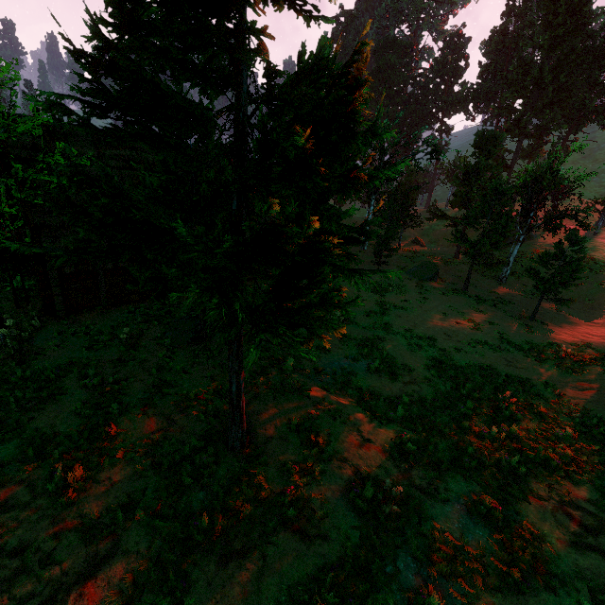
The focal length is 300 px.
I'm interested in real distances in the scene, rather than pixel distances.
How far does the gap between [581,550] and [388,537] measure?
4.16 metres

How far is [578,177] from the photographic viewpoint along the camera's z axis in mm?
23500

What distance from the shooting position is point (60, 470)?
6.90m

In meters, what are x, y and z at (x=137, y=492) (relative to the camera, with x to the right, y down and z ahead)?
(-3.68, 4.25, 6.75)

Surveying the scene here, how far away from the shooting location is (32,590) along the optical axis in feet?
17.0

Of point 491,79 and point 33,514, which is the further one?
point 491,79

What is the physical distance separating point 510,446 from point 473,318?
41.4 ft

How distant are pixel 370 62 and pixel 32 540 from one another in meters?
101

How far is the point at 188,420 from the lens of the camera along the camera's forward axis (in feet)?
28.5

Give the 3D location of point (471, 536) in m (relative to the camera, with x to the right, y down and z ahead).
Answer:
(3.58, 4.96, 6.41)

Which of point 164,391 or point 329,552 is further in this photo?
point 164,391

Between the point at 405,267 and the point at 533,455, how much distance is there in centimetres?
2393

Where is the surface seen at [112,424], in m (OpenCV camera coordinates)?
(-5.19, 3.34, 8.24)

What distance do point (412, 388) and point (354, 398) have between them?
2.75m

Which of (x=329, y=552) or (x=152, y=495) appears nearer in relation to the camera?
(x=329, y=552)

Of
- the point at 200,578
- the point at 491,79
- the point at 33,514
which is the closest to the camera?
the point at 200,578

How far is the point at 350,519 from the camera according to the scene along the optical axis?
253 inches

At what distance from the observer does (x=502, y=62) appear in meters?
48.8

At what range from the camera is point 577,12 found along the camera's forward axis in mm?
37156

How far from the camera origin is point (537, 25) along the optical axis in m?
44.5

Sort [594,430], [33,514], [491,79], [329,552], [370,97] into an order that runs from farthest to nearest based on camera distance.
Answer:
[491,79] → [594,430] → [33,514] → [329,552] → [370,97]

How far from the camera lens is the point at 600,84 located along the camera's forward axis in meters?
36.3

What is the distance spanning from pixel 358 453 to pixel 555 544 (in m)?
4.36
